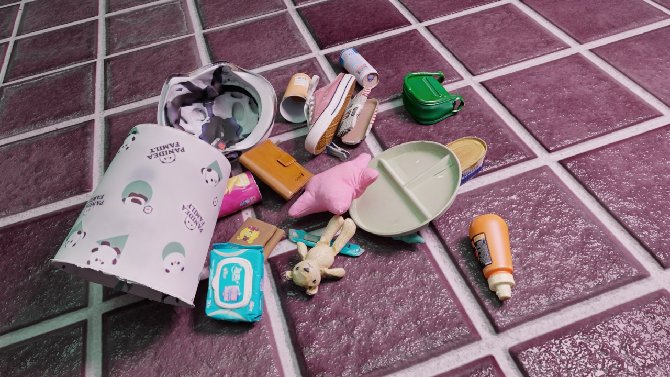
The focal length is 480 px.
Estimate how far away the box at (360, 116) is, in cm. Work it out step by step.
Edge pixels: (370, 88), (344, 143)
Physical size ≈ 13.9 cm
Size in pixels = √((370 − 344)² + (143 − 88)²) = 61 px
Distance = focal length × physical size / size in pixels = 480 × 13.9 / 61 = 109.4 cm
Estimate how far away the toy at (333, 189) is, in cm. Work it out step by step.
Edge pixels: (287, 213), (378, 171)
Physical size ≈ 19.1 cm
Size in pixels = √((378 − 287)² + (213 − 171)²) = 100 px
Distance = focal length × physical size / size in pixels = 480 × 19.1 / 100 = 91.7 cm
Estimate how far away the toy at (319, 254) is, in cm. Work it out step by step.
Edge pixels: (285, 276), (356, 225)
Physical size ≈ 15.5 cm
Size in pixels = √((356 − 285)² + (276 − 225)²) = 87 px
Distance = focal length × physical size / size in pixels = 480 × 15.5 / 87 = 85.5 cm
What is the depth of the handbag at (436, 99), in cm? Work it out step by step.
Edge pixels: (402, 101), (464, 101)
Physical size ≈ 14.5 cm
Size in pixels = 464 − 402 = 62 px
Distance = focal length × physical size / size in pixels = 480 × 14.5 / 62 = 112.3 cm
